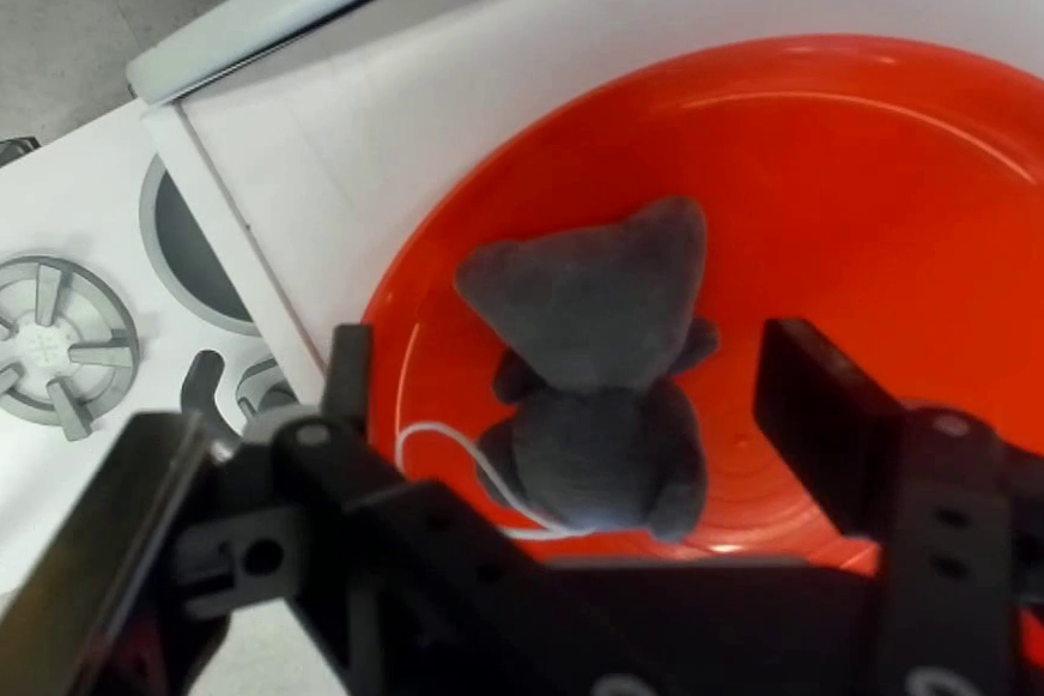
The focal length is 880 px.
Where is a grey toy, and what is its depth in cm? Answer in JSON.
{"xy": [580, 292], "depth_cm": 16.1}
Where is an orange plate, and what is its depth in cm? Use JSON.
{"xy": [947, 218], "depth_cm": 17.6}
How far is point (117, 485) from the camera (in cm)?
10.6
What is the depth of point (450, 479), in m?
0.18
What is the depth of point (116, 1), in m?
0.97
